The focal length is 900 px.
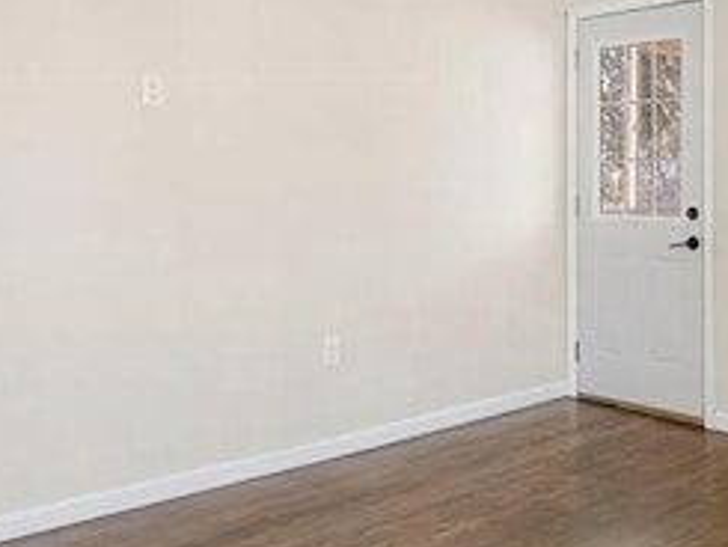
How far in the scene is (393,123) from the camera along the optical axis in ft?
14.1

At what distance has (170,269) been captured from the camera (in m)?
3.75

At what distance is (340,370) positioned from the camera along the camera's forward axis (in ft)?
13.8

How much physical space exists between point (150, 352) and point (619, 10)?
2846mm

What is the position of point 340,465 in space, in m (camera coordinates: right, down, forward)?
(-0.07, 0.83, 4.11)

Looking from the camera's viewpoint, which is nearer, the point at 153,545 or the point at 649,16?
the point at 153,545

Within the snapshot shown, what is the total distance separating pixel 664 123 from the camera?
4444mm

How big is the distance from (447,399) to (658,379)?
110 cm

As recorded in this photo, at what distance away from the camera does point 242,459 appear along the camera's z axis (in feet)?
13.1

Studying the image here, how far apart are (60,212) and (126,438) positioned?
886 millimetres

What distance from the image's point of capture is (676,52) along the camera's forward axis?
14.2ft

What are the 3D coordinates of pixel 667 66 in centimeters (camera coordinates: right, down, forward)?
(156, -106, 440)

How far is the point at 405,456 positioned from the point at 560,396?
48.4 inches

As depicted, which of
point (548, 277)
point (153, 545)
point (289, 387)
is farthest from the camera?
point (548, 277)

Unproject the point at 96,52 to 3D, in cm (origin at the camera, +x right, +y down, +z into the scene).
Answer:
(-94, -82, 354)

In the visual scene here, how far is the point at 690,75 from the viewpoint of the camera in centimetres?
426

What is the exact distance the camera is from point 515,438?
4307 mm

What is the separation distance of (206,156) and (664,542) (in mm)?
2288

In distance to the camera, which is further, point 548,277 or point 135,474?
point 548,277

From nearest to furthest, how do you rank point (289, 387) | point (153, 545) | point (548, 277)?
point (153, 545), point (289, 387), point (548, 277)

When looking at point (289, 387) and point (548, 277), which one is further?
point (548, 277)

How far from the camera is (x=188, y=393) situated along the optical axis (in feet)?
12.6

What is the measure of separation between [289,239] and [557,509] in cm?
161
